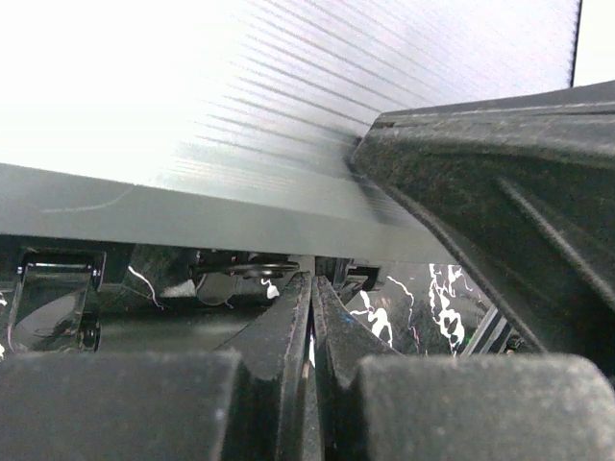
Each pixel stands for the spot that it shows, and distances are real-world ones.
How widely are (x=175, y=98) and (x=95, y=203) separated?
26 mm

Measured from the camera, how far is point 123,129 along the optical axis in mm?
78

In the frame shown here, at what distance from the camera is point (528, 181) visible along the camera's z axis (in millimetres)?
86

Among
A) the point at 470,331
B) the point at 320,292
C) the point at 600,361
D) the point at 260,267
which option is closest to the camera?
the point at 600,361

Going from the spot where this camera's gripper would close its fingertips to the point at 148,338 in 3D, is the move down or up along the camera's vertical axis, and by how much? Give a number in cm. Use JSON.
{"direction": "down", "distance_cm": 2.2}

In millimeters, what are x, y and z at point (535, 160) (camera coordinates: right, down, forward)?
(46, -14, 81)

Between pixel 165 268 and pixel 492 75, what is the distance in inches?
6.17

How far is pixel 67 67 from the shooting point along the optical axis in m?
0.07

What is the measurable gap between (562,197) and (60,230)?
9.9 cm

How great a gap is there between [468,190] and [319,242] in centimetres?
4.2

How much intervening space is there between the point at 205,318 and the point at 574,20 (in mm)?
231

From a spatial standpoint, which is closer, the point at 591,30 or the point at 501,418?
the point at 501,418

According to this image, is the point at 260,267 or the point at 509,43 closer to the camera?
the point at 260,267

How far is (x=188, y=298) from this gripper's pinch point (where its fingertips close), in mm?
70

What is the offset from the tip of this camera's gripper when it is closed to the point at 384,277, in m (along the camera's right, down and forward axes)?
(0.037, 0.004, 0.054)

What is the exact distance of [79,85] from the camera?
7.3cm

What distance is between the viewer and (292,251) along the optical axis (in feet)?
0.37

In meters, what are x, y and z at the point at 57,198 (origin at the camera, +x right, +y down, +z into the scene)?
(-0.044, -0.006, 0.074)

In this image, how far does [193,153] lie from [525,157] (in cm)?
6.7

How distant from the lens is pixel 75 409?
1.22 inches

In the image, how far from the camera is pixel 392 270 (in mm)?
281

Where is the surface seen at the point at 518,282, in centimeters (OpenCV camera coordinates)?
(5.3, 1.3, 10.3)

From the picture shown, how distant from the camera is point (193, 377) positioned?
0.107 ft

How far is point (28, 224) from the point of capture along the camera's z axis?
2.90 inches

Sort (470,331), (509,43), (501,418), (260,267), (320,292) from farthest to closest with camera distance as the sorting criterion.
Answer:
(470,331) > (509,43) > (260,267) > (320,292) > (501,418)

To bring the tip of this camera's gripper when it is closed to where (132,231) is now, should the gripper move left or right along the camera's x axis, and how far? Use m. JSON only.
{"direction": "left", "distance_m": 0.037}

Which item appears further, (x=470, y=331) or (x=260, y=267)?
(x=470, y=331)
